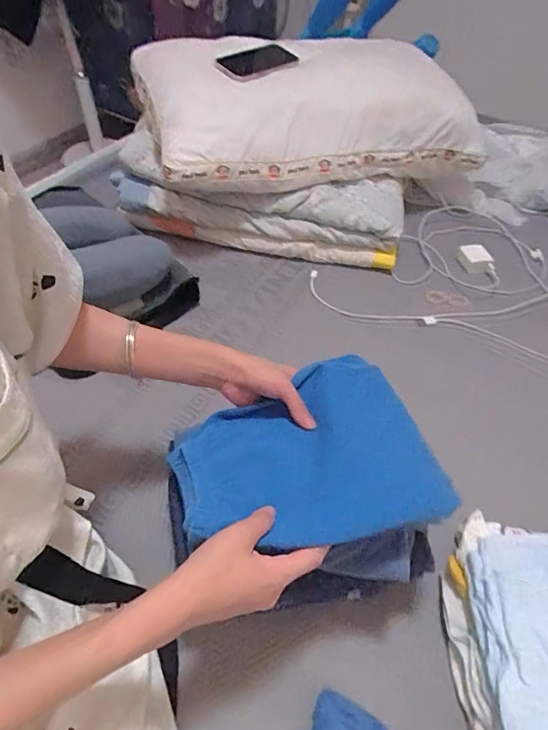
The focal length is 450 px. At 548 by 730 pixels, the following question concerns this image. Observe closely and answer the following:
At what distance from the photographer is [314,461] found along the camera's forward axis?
43.1cm

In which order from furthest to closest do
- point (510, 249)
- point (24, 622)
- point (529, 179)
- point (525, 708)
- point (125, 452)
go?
point (529, 179)
point (510, 249)
point (125, 452)
point (525, 708)
point (24, 622)

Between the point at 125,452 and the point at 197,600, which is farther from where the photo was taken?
the point at 125,452

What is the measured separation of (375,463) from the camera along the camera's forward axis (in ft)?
1.382

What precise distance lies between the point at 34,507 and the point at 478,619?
42.1 cm

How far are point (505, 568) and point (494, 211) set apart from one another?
2.788ft

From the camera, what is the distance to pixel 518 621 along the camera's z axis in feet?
1.467

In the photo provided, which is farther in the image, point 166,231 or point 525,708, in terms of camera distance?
point 166,231

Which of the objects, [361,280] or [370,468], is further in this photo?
[361,280]

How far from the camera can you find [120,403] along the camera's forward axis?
66.1cm

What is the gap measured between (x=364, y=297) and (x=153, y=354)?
20.75 inches

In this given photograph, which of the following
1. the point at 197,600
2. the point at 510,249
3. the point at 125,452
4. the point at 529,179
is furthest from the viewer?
the point at 529,179

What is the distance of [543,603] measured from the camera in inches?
18.28

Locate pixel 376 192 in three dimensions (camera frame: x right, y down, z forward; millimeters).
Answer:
(200, -336, 874)

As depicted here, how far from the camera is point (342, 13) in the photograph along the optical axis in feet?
6.637

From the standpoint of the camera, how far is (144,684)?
0.408 metres

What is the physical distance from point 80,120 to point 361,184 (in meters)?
1.512

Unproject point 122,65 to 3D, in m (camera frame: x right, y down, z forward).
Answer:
(-0.556, -1.100, 1.649)

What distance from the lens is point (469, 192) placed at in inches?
40.13

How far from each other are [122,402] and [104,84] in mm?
1613

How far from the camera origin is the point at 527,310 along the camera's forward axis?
2.708ft

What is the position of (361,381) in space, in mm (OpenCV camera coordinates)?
(91, 17, 467)

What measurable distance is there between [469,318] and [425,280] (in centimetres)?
10.9
